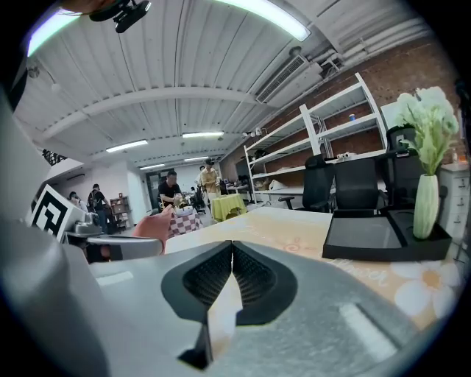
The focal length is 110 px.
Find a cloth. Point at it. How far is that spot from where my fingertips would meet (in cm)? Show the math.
Where the fingertips would meet: at (225, 237), depth ≈ 10.7 cm
Cloth: at (223, 205), depth ≈ 203.1 cm
Ahead = object depth − fingertip depth = 203.1 − 10.7 = 192.4 cm
Right of the fingertips ≈ -16.5 cm
Down from the fingertips ≈ 31.6 cm
Total distance = √(ahead² + right² + down²) = √(192.4² + (-16.5)² + 31.6²) = 195.7 cm
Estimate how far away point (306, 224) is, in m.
0.354
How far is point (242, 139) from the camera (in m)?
4.360
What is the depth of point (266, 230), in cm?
39.1
